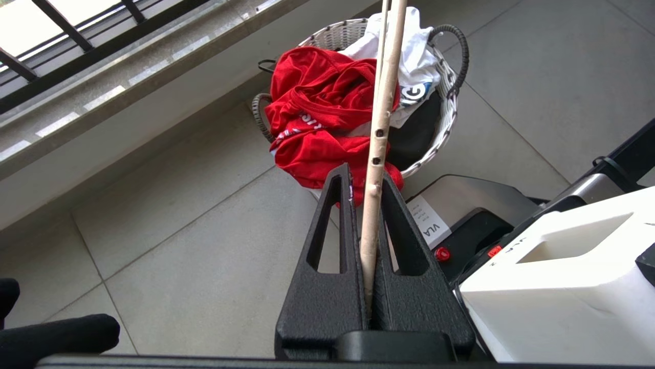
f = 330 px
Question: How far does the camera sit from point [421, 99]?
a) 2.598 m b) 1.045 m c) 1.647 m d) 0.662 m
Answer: d

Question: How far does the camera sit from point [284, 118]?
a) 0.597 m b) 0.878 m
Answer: a

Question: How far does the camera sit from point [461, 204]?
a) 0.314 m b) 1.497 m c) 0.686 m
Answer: c

